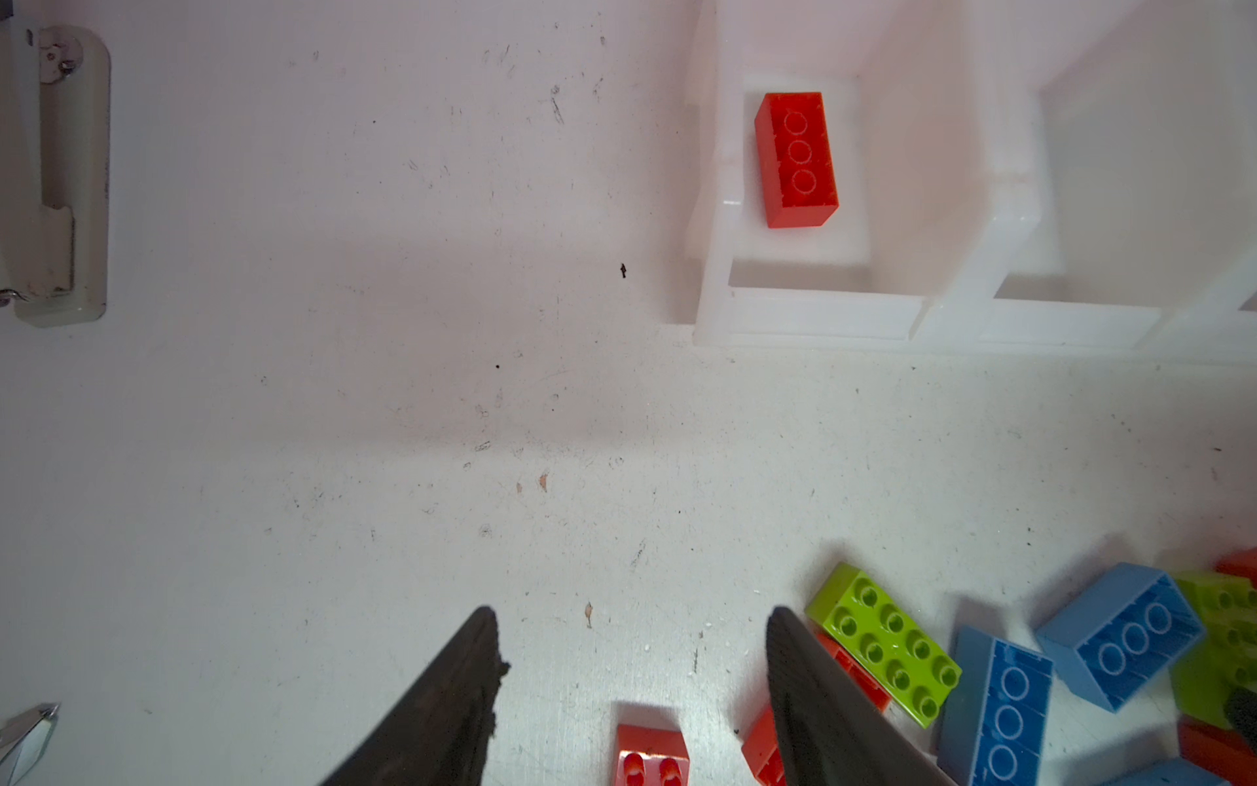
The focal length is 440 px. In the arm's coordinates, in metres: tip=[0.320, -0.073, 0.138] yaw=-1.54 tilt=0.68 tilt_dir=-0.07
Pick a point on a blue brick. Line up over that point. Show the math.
Blue brick: at (1128, 626)
Spot straight below the gripper: (606, 552)
Error right in the picture ≈ 0.251 m
Error up in the picture ≈ -0.033 m
Picture right, in the arm's axes = (cos(yaw), sin(yaw)) = (cos(-1.54), sin(-1.54)) = (0.031, -1.000)
Picture up, in the arm's axes = (-sin(yaw), cos(yaw)) = (1.000, 0.031)
Move = error right × picture right + error up × picture up = 0.251 × (0.031, -1.000) + (-0.033) × (1.000, 0.031) = (-0.025, -0.252) m
Target = tip + move = (0.320, -0.073) + (-0.025, -0.252) = (0.295, -0.325) m
Length of the move = √((-0.025)² + (-0.252)²) = 0.253 m
Lined up to begin with (within 0.02 m)? 0.253 ≥ 0.02, so no
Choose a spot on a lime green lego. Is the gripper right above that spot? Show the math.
Lime green lego: at (853, 610)
Spot straight below the gripper: (606, 552)
Error right in the picture ≈ 0.115 m
Error up in the picture ≈ -0.024 m
Picture right, in the arm's axes = (cos(yaw), sin(yaw)) = (cos(-1.54), sin(-1.54)) = (0.031, -1.000)
Picture up, in the arm's axes = (-sin(yaw), cos(yaw)) = (1.000, 0.031)
Move = error right × picture right + error up × picture up = 0.115 × (0.031, -1.000) + (-0.024) × (1.000, 0.031) = (-0.020, -0.116) m
Target = tip + move = (0.320, -0.073) + (-0.020, -0.116) = (0.300, -0.189) m
Length of the move = √((-0.020)² + (-0.116)²) = 0.118 m
Lined up (within 0.02 m)? 0.118 ≥ 0.02, so no
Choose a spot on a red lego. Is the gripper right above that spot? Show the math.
Red lego: at (792, 137)
Spot straight below the gripper: (606, 552)
Error right in the picture ≈ 0.097 m
Error up in the picture ≈ 0.200 m
Picture right, in the arm's axes = (cos(yaw), sin(yaw)) = (cos(-1.54), sin(-1.54)) = (0.031, -1.000)
Picture up, in the arm's axes = (-sin(yaw), cos(yaw)) = (1.000, 0.031)
Move = error right × picture right + error up × picture up = 0.097 × (0.031, -1.000) + 0.200 × (1.000, 0.031) = (0.203, -0.091) m
Target = tip + move = (0.320, -0.073) + (0.203, -0.091) = (0.523, -0.164) m
Length of the move = √(0.203² + (-0.091)²) = 0.222 m
Lined up (within 0.02 m)? 0.222 ≥ 0.02, so no
